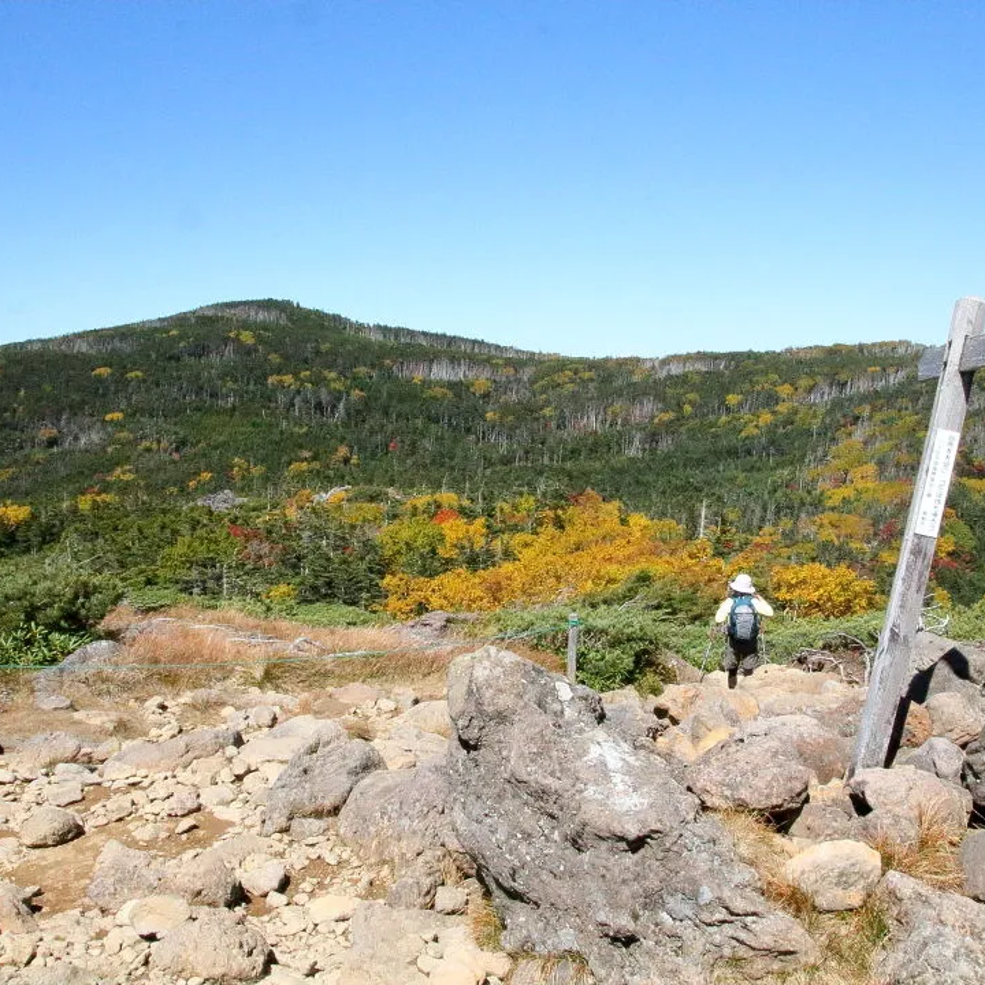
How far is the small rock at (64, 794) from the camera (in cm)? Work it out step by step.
Opposite edges: (44, 798), (83, 791)
True size ≈ 26.8 cm
Size in the image = √((83 - 44)² + (798 - 791)²) = 40 px
Focal length ≈ 840 px
Depth = focal length × true size / size in the image = 840 × 26.8 / 40 = 562.8 cm
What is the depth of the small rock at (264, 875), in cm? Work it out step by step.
Opposite edges: (242, 887), (286, 870)
True size ≈ 26.2 cm
Size in the image = √((286 - 242)² + (887 - 870)²) = 47 px
Depth = focal length × true size / size in the image = 840 × 26.2 / 47 = 468.3 cm
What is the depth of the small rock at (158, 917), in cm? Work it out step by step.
Opposite edges: (115, 915), (192, 915)
True size ≈ 37.2 cm
Size in the image = 192 - 115 = 77 px
Depth = focal length × true size / size in the image = 840 × 37.2 / 77 = 405.8 cm
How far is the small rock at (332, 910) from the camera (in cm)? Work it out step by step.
Opposite edges: (306, 909), (357, 905)
True size ≈ 27.1 cm
Size in the image = √((357 - 306)² + (909 - 905)²) = 51 px
Depth = focal length × true size / size in the image = 840 × 27.1 / 51 = 446.4 cm
